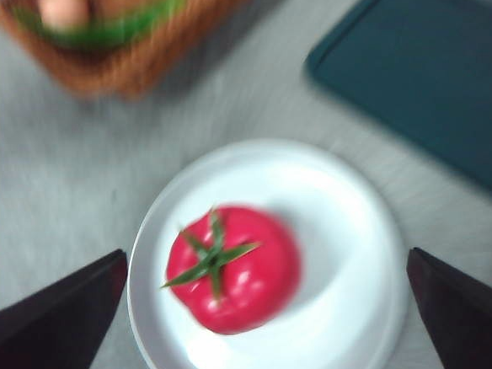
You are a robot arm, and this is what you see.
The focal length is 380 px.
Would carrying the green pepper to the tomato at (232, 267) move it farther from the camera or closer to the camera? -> Closer
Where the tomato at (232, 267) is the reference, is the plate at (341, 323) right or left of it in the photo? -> Right
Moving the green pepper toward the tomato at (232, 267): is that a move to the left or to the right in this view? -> Right
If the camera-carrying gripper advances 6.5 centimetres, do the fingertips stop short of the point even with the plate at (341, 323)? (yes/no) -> Yes
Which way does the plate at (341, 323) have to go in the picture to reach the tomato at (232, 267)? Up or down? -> Up
